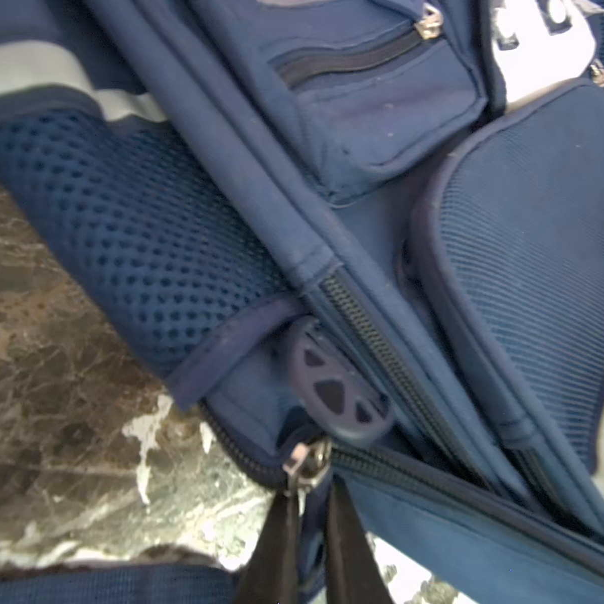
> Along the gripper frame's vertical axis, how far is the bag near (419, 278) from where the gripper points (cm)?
5 cm up
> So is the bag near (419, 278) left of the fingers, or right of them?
right
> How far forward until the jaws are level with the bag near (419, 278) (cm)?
3 cm
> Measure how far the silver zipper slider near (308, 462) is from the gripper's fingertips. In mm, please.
21 mm
